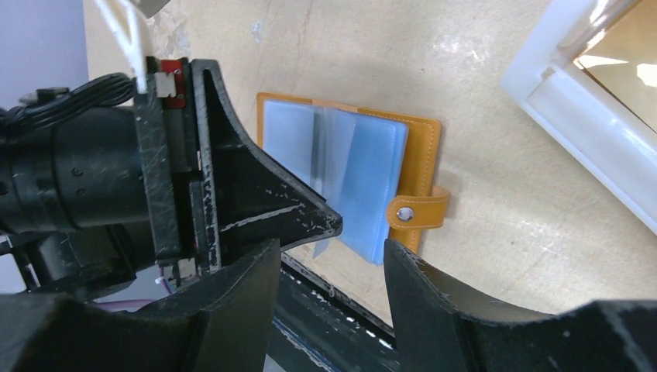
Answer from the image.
Q1. How far is the card holder at (313, 123) from where the fingertips are?
A) 77 millimetres B) 46 millimetres C) 130 millimetres
A1. C) 130 millimetres

